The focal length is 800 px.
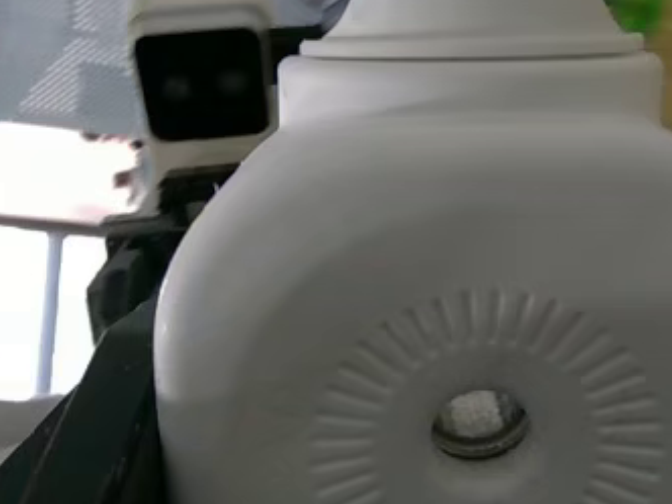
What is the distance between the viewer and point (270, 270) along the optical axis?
0.06m

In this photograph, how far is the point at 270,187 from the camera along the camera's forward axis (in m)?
0.07

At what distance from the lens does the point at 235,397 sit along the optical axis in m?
0.07

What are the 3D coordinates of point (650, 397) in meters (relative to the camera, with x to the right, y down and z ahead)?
(0.026, 0.012, 0.065)

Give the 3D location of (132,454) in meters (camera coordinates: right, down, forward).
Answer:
(-0.016, 0.016, 0.065)

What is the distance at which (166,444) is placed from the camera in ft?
0.23

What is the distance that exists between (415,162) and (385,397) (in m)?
0.02

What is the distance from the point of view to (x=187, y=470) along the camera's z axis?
6.8cm

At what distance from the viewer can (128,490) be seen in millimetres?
64

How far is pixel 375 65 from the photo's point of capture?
0.07m

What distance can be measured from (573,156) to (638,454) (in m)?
0.03

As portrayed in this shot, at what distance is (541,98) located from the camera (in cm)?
6.4

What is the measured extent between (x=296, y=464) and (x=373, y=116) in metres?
0.03

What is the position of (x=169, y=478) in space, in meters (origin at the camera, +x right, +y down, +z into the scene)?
(-0.014, 0.019, 0.070)

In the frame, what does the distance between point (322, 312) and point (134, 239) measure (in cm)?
19.5

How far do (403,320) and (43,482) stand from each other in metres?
0.03

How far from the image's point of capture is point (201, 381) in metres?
0.07
